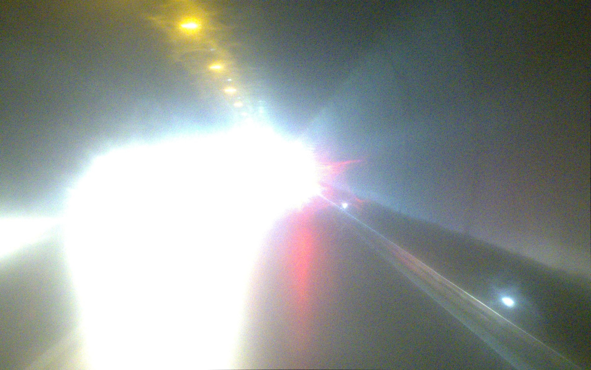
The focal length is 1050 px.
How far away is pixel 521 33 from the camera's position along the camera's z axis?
1511 cm

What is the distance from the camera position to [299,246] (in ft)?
89.3

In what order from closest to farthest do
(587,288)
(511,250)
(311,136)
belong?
1. (587,288)
2. (511,250)
3. (311,136)

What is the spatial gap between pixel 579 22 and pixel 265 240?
51.4 ft

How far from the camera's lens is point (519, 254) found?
47.9 ft

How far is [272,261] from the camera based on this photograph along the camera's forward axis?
2719 centimetres

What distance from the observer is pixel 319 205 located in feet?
89.2

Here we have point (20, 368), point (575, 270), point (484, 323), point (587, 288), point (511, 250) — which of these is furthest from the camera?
point (511, 250)

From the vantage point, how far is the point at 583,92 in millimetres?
12964

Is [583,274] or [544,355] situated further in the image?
[583,274]

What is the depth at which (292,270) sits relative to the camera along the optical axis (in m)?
27.2

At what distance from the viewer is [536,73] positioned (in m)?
14.8

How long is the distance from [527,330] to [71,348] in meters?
3.88

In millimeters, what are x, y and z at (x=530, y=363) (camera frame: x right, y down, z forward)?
(1756, 1337, 7814)

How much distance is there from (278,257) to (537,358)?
63.3 ft

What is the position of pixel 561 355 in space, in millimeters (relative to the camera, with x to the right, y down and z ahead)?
(2024, 1307, 7960)

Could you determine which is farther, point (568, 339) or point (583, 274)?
point (583, 274)

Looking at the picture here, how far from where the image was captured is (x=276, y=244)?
89.3 feet

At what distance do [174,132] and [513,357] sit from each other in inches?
902

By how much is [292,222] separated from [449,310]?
16268 millimetres

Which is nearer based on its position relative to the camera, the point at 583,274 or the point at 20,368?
the point at 20,368

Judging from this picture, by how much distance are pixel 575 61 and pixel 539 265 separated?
8.37ft

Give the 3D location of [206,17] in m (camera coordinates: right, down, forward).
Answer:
(-2.12, -3.96, 25.79)
